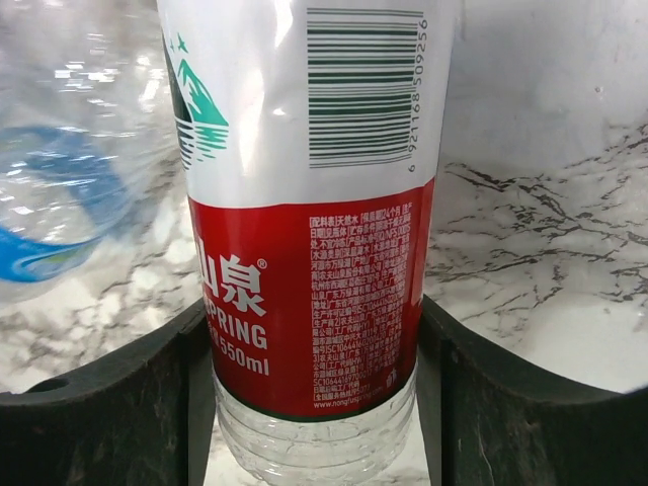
Tell me the distance between the camera and the spot at 589,217. Answer in cm. Number only.
13.8
How far away does the red-label bottle at pixel 320,305 sit from the point where this was shot in cm? Number only.
8.9
If I'm looking through this camera, how far away is the spot at 327,67 in cm? Number only.
7.2
Now find how far the spot at 327,67 is from the red-label bottle at pixel 320,305. Answer in cm. Number only.
4.5
Work out whether the spot at 456,400 or the spot at 615,203 is the more distant one.
spot at 615,203
the depth at the spot at 217,82 in cm? Number only.
7.4
Give me the range from the camera to the spot at 417,420. Answer in cm. Number only.
20.1
Compute the depth of the spot at 643,188 in camera coordinates. Answer in cm. Number only.
12.8
